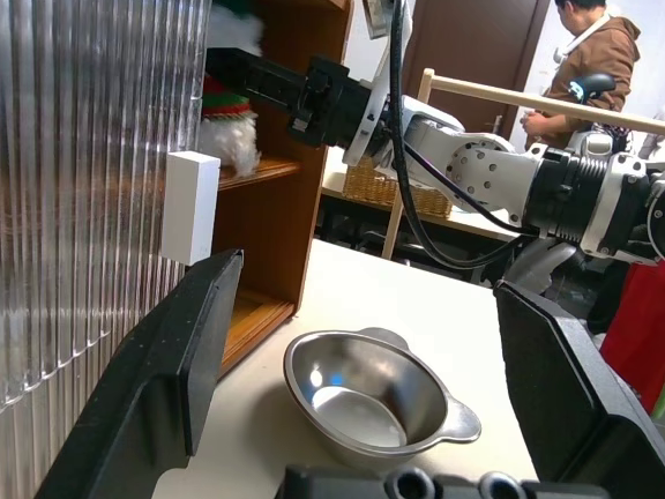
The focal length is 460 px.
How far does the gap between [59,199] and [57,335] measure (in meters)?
0.06

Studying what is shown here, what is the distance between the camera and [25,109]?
162 millimetres

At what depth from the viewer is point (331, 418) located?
0.36m

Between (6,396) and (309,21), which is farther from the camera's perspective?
(309,21)

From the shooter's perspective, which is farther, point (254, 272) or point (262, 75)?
point (254, 272)

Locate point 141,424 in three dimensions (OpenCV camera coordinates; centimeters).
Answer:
(-2.8, 2.6, 6.7)

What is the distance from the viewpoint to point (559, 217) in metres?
0.29

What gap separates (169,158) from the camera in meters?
0.24

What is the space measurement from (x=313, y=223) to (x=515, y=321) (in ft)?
1.23

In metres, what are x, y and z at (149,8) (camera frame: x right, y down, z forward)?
(-0.081, -0.107, 0.200)

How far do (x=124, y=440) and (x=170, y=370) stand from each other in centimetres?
1.1

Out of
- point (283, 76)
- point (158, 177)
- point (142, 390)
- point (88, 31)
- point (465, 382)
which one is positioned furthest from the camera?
point (465, 382)

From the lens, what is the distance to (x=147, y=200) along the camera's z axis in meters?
0.23

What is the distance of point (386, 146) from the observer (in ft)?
1.09

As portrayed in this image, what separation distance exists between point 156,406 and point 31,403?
0.17 m

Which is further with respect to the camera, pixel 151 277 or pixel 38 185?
pixel 151 277

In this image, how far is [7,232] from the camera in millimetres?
169

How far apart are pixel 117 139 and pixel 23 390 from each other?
0.12 meters

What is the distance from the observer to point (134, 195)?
0.23 meters

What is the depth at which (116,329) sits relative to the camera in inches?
9.39

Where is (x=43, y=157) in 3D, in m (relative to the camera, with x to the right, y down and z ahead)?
(-0.110, -0.035, 0.174)

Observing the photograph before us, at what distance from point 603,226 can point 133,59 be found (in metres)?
0.28

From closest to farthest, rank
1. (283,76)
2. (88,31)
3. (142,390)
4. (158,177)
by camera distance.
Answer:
(142,390)
(88,31)
(158,177)
(283,76)
